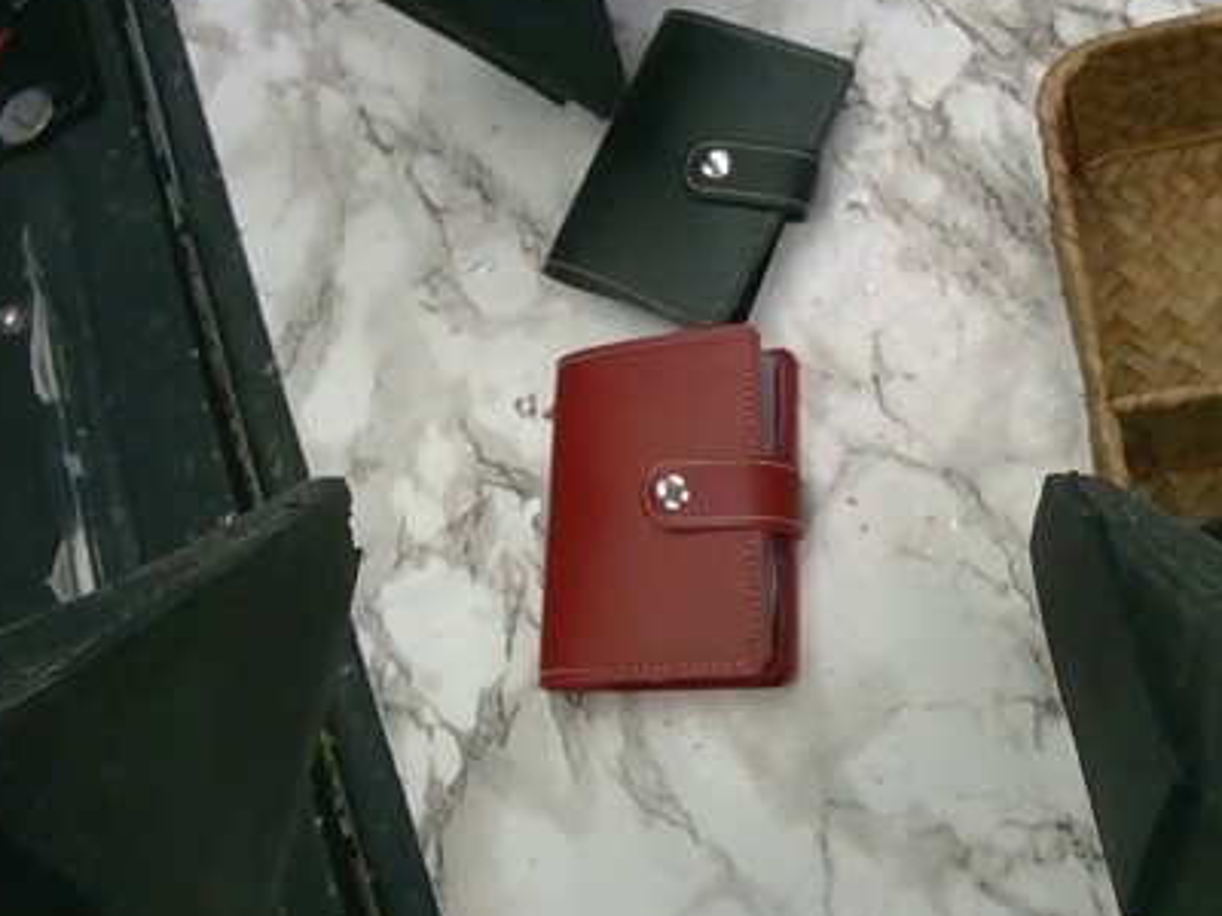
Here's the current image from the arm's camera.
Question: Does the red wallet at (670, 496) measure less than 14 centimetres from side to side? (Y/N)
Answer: Y

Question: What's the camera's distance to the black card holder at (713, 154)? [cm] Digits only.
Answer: 38.9

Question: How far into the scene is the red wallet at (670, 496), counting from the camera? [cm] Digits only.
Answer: 34.8

